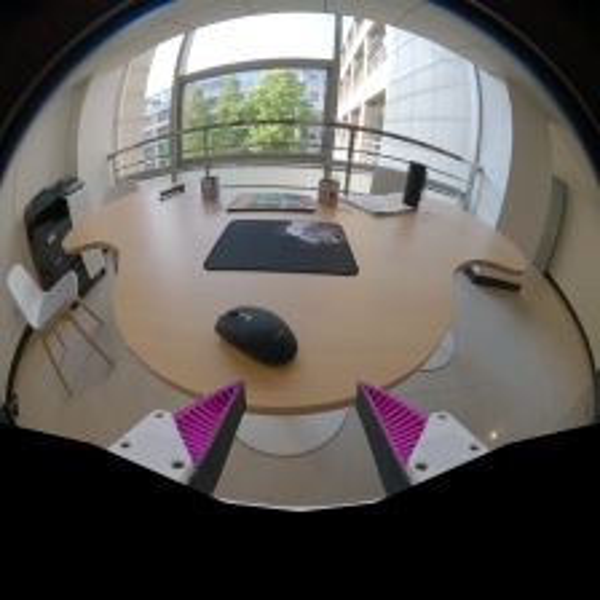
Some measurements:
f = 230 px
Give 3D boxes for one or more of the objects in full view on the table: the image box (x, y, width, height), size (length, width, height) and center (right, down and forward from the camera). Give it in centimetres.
- black computer mouse: [214, 305, 83, 62]; [9.9, 5.2, 3.6]; [-5.2, 4.4, 27.6] cm

